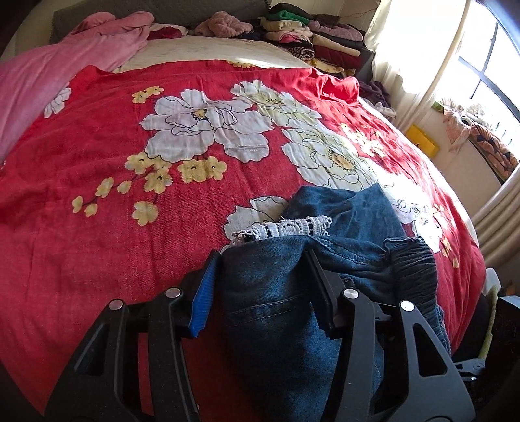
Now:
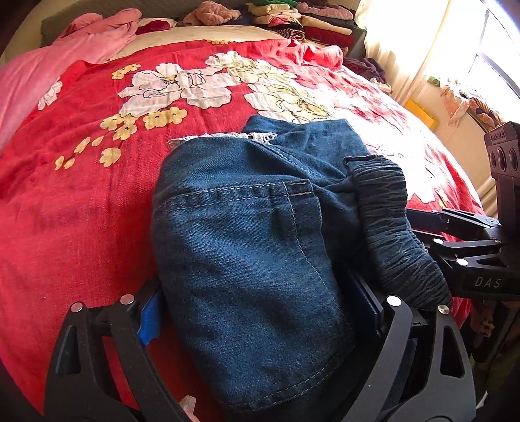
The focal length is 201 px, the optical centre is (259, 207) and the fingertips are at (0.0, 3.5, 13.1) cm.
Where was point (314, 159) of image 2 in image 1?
[358, 243]
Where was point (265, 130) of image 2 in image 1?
[315, 204]
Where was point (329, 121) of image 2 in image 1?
[365, 189]
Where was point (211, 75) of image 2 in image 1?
[242, 113]
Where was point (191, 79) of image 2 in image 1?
[222, 115]
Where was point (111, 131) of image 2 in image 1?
[140, 177]
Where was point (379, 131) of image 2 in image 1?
[397, 184]
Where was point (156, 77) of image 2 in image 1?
[181, 106]
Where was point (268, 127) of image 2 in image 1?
[316, 198]
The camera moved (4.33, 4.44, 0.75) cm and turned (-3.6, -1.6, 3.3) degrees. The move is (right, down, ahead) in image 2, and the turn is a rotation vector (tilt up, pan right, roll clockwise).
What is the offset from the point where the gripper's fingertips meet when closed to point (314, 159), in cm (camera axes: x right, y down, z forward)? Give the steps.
In image 1: (358, 243)
Lens distortion: too large to triangulate
Depth ≈ 11.9 cm
Right of the camera ≈ 3.4 cm
Down from the camera ≈ -3.0 cm
Offset = (right, down, depth) - fingertips = (3.4, -3.0, 11.9) - (0.0, 3.5, 13.1) = (3.4, -6.5, -1.2) cm
Between the fingers? no
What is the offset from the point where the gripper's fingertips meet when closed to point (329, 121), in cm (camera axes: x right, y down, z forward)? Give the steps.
In image 1: (365, 189)
Lens distortion: too large to triangulate
Depth ≈ 16.1 cm
Right of the camera ≈ 6.3 cm
Down from the camera ≈ -7.7 cm
Offset = (right, down, depth) - fingertips = (6.3, -7.7, 16.1) - (0.0, 3.5, 13.1) = (6.3, -11.2, 3.0) cm
Between the fingers? no
